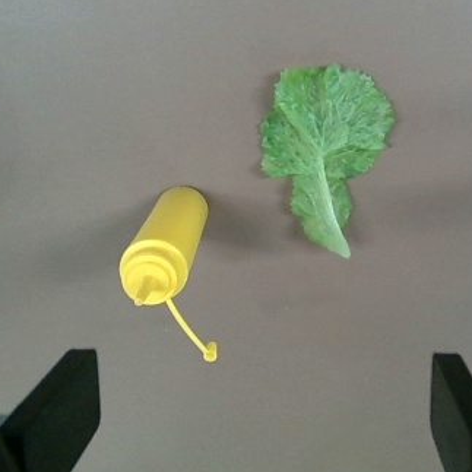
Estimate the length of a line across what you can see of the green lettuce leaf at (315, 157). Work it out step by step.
True size: about 14.0 cm
Edge pixels: (296, 214), (346, 69)
Size in pixels = sqrt((346 - 296)^2 + (214 - 69)^2) = 153 px
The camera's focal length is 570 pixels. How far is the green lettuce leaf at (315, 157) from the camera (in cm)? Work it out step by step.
Distance from the camera = focal length * true size / size in pixels = 570 * 14.0 / 153 = 52.2 cm
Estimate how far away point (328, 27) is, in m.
0.496
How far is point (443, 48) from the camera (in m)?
0.506
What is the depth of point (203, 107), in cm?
50.8
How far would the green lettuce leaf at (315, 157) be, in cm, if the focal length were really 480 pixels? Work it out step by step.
Distance from the camera = focal length * true size / size in pixels = 480 * 14.0 / 153 = 43.9 cm
